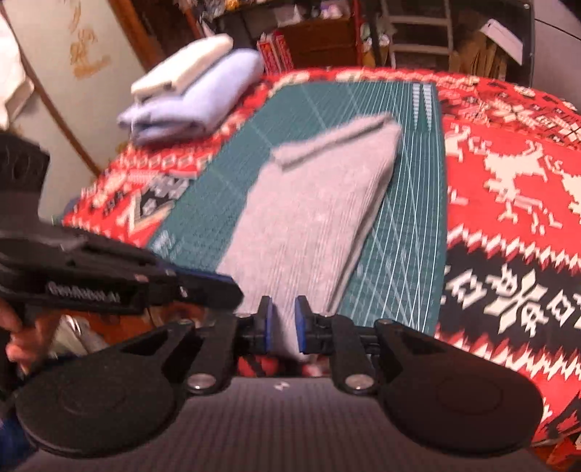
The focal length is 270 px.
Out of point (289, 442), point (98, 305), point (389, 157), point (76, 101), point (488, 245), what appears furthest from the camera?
point (76, 101)

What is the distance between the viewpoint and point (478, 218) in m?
0.190

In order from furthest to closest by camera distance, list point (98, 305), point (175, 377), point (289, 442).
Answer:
point (98, 305) > point (175, 377) > point (289, 442)

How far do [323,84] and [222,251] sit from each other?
389mm

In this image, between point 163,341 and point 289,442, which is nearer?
point 289,442

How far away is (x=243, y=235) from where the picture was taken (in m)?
0.208

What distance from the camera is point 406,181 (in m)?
0.239

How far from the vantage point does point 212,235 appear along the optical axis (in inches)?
10.57

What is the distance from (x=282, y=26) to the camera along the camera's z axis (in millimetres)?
1427

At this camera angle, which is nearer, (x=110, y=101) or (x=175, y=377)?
(x=175, y=377)

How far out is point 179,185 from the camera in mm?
354

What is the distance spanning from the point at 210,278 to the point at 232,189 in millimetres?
169

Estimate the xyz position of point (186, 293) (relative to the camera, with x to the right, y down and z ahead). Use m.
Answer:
(-0.053, 0.032, 0.144)

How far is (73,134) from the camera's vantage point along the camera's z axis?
106.0 centimetres

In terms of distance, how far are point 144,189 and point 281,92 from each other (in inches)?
12.29

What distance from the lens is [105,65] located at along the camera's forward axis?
109.6 centimetres

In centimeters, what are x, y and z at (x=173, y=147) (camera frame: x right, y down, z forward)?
(-19.6, -16.5, 45.1)

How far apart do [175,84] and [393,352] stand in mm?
495

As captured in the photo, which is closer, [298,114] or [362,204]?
[362,204]

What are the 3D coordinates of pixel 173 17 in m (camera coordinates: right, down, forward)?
(-1.002, -2.076, 1.752)

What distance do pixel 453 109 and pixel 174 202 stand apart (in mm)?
415

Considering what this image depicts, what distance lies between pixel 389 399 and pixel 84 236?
0.201m

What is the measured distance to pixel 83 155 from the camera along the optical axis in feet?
3.724
